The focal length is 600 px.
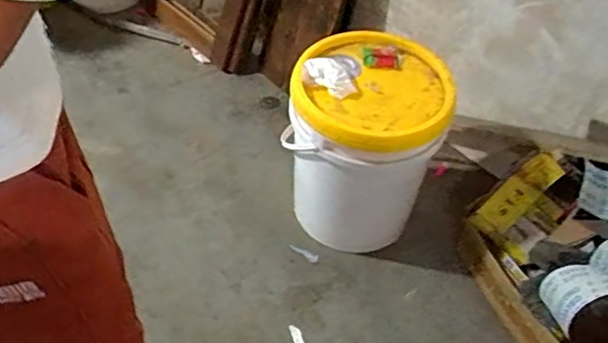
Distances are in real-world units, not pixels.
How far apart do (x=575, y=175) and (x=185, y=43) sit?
1.122 metres

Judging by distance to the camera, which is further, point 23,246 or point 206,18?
point 206,18

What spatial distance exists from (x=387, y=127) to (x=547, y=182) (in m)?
0.468

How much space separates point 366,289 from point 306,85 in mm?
477

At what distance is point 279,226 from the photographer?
54.25 inches

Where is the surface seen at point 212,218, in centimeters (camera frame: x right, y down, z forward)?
(-21.4, 10.9, 138.9)

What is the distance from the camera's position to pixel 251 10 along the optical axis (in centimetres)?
160.2

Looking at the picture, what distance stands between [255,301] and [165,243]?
0.262 metres

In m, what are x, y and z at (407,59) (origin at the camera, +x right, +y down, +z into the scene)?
(0.210, -0.228, 1.224)

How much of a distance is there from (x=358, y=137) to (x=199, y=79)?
742mm

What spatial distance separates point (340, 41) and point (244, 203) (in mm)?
435

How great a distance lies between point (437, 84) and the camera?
1166 millimetres

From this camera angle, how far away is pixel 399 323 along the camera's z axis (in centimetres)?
126.2

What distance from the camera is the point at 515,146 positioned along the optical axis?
4.567 ft

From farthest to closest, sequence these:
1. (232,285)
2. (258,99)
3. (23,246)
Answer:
(258,99) > (232,285) > (23,246)

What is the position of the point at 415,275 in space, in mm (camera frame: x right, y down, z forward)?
(247, 230, 1333)

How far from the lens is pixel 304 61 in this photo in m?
1.163

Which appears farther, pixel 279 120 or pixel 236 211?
pixel 279 120

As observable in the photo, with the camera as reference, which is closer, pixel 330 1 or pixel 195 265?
pixel 195 265

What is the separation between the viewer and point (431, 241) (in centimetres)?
142.1

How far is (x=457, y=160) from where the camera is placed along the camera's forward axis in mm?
1603

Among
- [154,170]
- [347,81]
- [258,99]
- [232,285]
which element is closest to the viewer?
[347,81]

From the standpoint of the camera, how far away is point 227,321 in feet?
4.107
